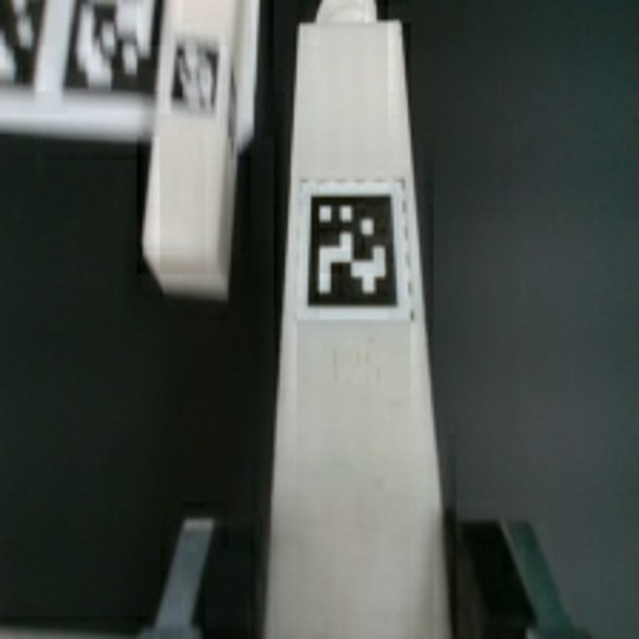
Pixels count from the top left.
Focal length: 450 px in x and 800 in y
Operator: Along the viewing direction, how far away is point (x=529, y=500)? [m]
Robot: 0.206 meters.
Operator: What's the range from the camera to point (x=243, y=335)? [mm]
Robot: 210 millimeters.
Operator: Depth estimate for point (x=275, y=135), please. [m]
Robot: 0.225 meters.
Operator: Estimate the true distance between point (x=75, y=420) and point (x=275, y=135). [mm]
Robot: 118 millimeters.
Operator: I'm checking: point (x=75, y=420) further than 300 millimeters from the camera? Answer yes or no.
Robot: No.
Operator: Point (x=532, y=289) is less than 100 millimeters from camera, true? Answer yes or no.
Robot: No.
